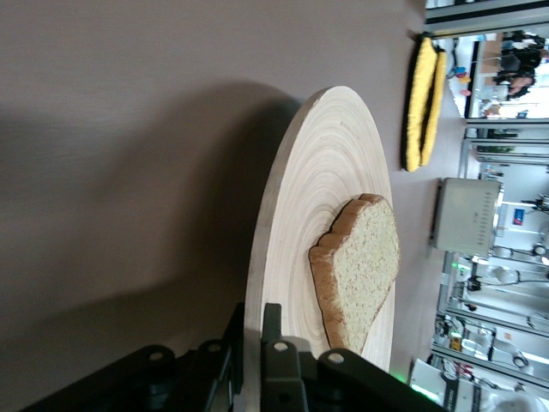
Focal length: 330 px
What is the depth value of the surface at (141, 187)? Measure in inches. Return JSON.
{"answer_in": 6.3}

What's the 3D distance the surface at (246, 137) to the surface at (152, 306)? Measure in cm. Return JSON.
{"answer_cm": 11.9}

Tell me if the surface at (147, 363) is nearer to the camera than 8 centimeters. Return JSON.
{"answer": false}

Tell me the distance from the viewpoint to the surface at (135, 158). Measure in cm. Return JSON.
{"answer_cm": 15.5}

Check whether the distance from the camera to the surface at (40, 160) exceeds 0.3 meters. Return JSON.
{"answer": false}

